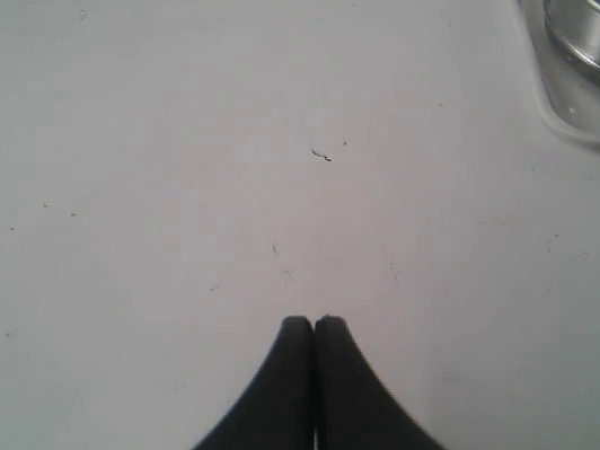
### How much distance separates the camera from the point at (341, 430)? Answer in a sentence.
Relative to the camera, the point at (341, 430) sits at a depth of 7.6 cm.

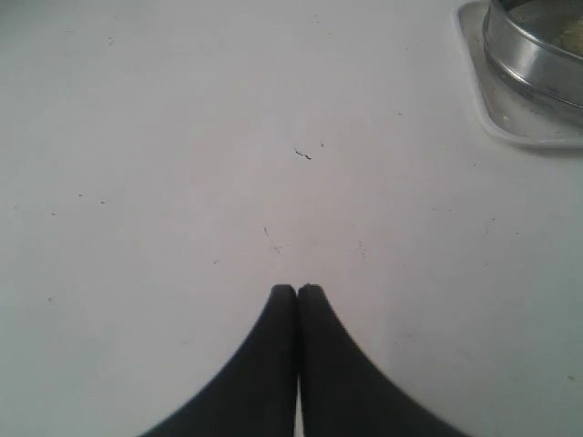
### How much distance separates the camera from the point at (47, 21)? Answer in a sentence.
Relative to the camera, the point at (47, 21) sits at a depth of 47.8 cm.

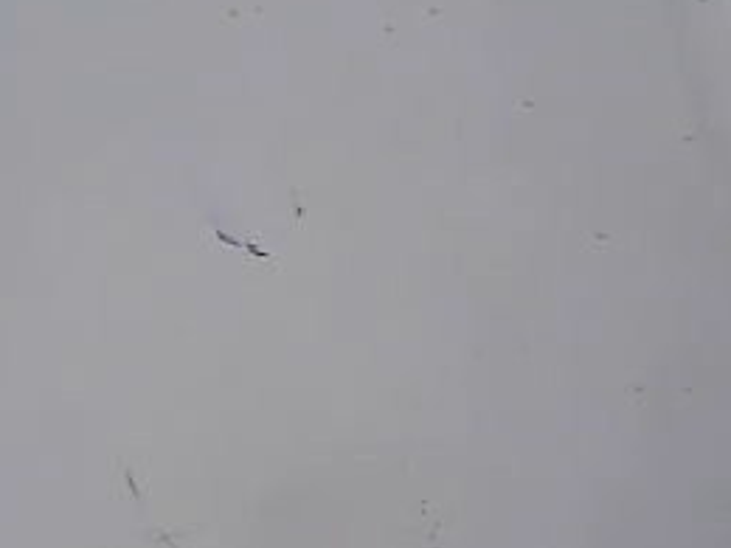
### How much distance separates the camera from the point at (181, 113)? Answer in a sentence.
Relative to the camera, the point at (181, 113) sits at a depth of 35.3 cm.

